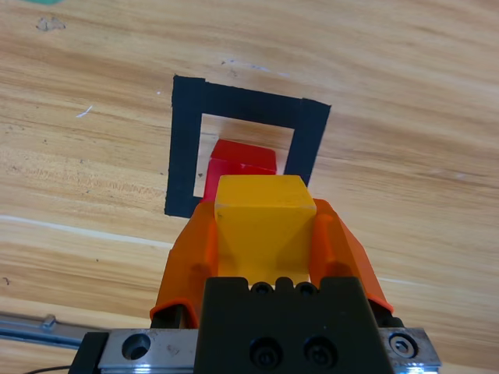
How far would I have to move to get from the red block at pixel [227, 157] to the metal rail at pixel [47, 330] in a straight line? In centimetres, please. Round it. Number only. 26
